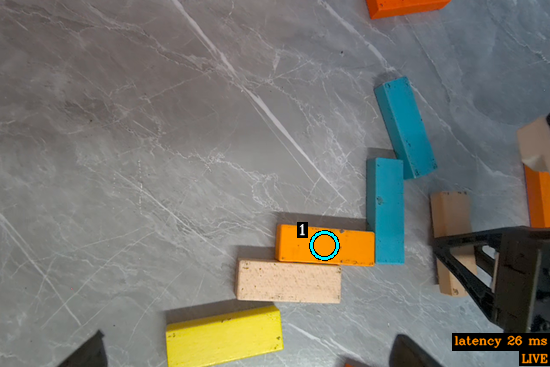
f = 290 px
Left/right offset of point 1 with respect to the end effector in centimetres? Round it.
6 cm to the right

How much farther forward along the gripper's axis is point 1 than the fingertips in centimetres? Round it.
13 cm

